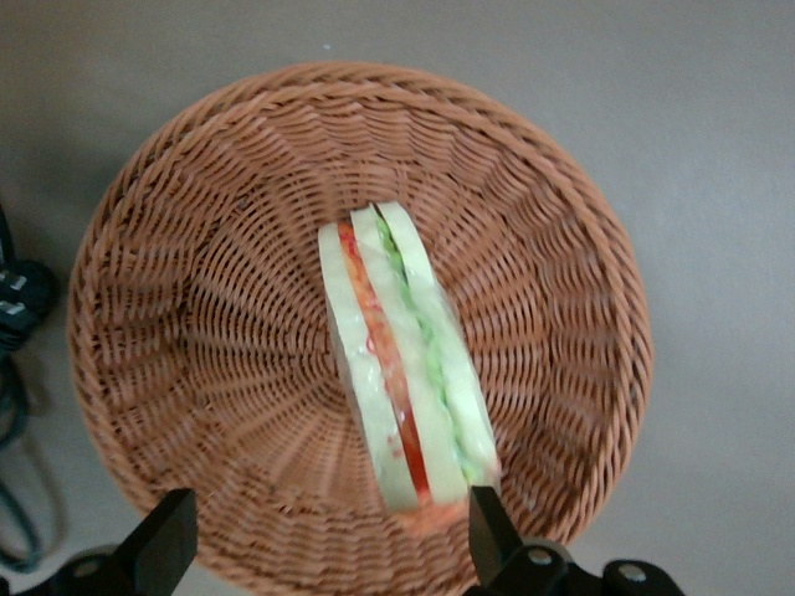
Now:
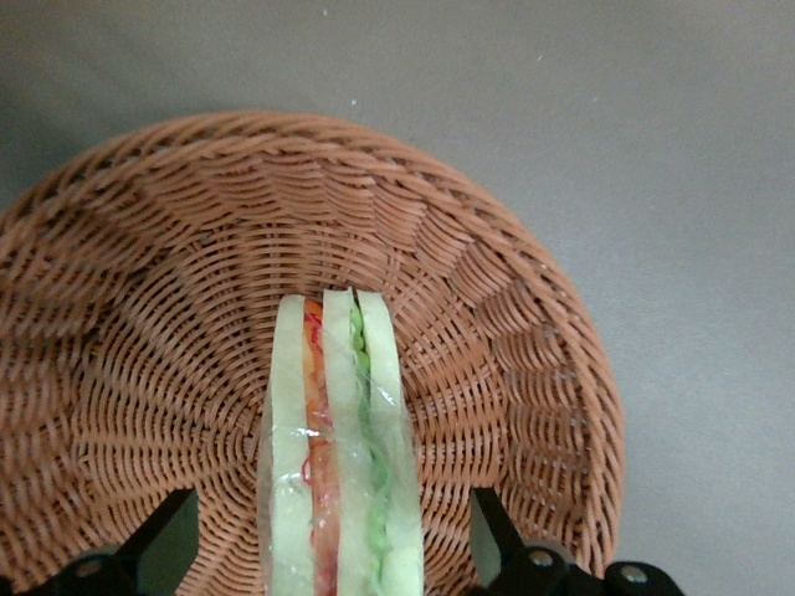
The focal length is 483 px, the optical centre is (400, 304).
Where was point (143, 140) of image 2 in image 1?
[171, 132]
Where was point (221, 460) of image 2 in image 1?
[311, 378]
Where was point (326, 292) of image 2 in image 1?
[352, 214]
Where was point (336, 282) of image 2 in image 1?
[358, 204]
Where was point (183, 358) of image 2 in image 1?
[256, 305]
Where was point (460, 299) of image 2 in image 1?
[466, 187]
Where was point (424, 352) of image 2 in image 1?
[448, 241]
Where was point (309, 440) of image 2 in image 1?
[367, 324]
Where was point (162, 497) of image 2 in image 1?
[275, 421]
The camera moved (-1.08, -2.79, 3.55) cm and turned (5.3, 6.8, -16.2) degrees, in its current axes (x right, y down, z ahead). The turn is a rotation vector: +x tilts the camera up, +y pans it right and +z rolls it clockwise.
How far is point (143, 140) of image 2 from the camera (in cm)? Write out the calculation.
Same point in image 1: (171, 132)
Lens distortion: small
With the camera's turn undone = (171, 132) rotated by (-5.3, -6.8, 16.2) degrees = (161, 106)
Disparity in y = 106 - 140 = -34 px
Pixels from centre = 106 - 304 = -198 px
Depth = (focal length * move down - pixels from centre * move ahead) / disparity = (483 * (-2.79) - (-198) * 3.55) / (-34) = (-1347.57 - (-702.9)) / (-34) = -644.67 / (-34) = 19.0 cm
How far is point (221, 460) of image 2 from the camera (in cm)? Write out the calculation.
Same point in image 1: (311, 378)
Lens distortion: small
With the camera's turn undone = (311, 378) rotated by (-5.3, -6.8, 16.2) degrees = (224, 389)
Disparity in y = 389 - 460 = -71 px
Pixels from centre = 389 - 304 = 85 px
Depth = (focal length * move down - pixels from centre * move ahead) / disparity = (483 * (-2.79) - 85 * 3.55) / (-71) = (-1347.57 - 301.75) / (-71) = -1649.32 / (-71) = 23.2 cm
